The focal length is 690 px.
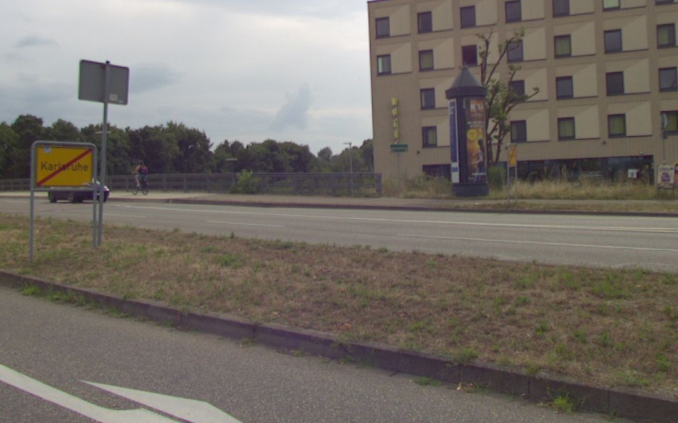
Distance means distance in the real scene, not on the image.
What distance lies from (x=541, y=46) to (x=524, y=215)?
3037 cm

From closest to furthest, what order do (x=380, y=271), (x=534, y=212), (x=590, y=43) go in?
(x=380, y=271)
(x=534, y=212)
(x=590, y=43)

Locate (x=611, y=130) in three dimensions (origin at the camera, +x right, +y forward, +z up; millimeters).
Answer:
(18025, 46823, 5327)

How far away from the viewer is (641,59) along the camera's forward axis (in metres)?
45.8

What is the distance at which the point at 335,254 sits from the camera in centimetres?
890

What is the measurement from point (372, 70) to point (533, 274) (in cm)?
4591

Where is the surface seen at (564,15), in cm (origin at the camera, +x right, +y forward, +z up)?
(1534, 4724, 1302)

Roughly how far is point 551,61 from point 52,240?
138 ft

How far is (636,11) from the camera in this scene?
45.7 meters

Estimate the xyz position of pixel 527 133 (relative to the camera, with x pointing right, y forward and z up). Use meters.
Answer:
(12.97, 48.45, 5.28)

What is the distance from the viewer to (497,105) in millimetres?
33550

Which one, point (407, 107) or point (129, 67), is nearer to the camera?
point (129, 67)

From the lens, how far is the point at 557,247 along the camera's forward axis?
36.6ft

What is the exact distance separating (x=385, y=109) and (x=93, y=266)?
43.7 metres

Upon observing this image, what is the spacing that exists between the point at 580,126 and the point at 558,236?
36.7 metres

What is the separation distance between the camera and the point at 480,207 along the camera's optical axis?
22812 millimetres

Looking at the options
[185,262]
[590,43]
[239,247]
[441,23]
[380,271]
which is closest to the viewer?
[380,271]

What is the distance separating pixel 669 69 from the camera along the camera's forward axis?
45.4 metres

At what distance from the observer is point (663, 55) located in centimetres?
4534

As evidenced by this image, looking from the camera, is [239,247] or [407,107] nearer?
[239,247]

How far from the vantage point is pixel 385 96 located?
51549 mm

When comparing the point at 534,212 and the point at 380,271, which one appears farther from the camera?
the point at 534,212

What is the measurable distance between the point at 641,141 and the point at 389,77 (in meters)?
17.6
